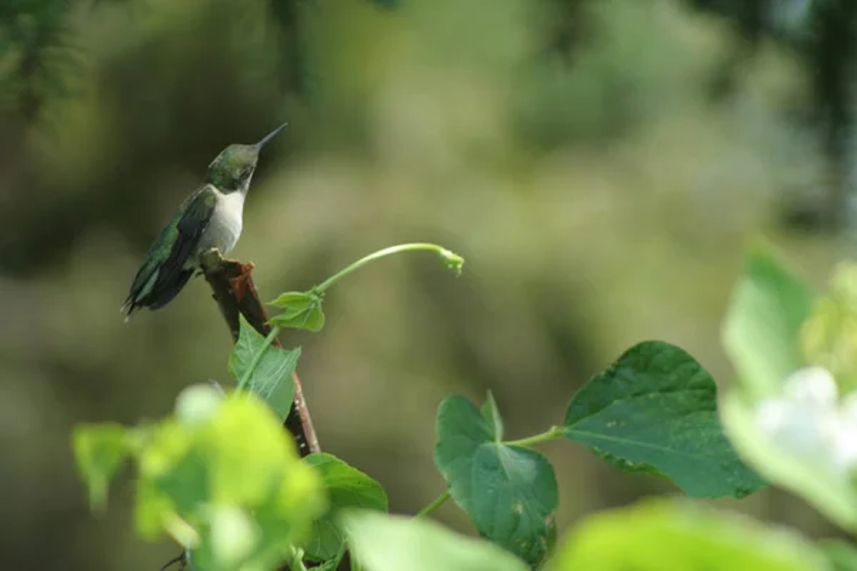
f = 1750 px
- Could you check which is nearer to the camera, the spot at pixel (19, 73) or the plant stem at (386, 253)?
= plant stem at (386, 253)
- Please tell me the depth of the small leaf at (660, 421) as seen from the camera. (in centimeters)
= 56.2
- what's the gap in depth from the spot at pixel (844, 297) to the perching branch at (257, 317)
(in centimeters)
= 17.7
- Please tell me the depth of the spot at pixel (632, 458) as seen from the camera. (in centimeters)
= 55.6
- What distance is the spot at pixel (649, 421) from the camera at? (in centimeters)
= 56.4
